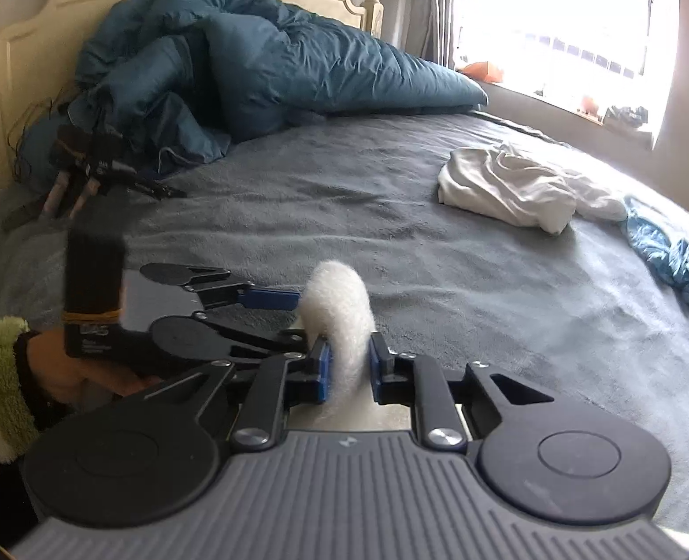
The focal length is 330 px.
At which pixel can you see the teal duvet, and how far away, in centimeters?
(263, 75), 58.5 centimeters

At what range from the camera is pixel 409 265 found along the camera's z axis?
369mm

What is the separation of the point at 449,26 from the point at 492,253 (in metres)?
1.914

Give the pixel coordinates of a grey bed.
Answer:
(431,238)

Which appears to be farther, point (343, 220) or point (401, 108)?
point (401, 108)

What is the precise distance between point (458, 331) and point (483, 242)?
181mm

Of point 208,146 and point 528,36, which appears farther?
point 528,36

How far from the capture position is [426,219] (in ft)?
1.504

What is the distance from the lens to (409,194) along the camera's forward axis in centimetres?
52.2

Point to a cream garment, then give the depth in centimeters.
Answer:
(505, 190), 49.0 centimeters

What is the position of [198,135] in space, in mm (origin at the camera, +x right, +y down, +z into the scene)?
(-295, -288, 563)

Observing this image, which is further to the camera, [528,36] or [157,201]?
[528,36]

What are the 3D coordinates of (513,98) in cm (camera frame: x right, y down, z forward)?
(103.8, -109.9, 158.2)

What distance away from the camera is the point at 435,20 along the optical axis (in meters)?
1.427

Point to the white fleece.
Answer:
(342,309)

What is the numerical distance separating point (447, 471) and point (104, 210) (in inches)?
22.40

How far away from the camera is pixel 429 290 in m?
0.337

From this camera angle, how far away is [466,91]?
1071 millimetres

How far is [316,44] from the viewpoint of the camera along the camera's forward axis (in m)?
0.671

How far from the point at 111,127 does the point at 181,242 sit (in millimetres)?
370

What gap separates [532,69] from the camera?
1854 millimetres
